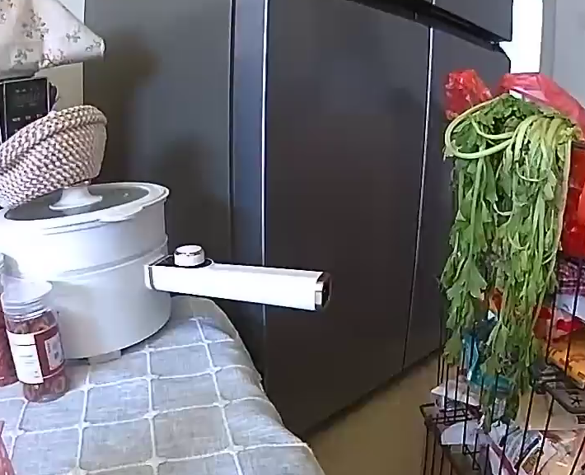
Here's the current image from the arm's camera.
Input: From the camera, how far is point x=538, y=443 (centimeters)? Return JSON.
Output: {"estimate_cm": 39.7}
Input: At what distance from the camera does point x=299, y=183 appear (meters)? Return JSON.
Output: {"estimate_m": 0.748}
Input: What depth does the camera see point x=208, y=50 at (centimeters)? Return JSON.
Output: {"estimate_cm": 73.3}
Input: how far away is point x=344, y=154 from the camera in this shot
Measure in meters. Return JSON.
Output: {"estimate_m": 0.804}
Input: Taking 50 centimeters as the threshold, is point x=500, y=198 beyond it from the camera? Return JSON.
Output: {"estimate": false}
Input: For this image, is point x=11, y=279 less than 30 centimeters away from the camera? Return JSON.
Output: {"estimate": false}
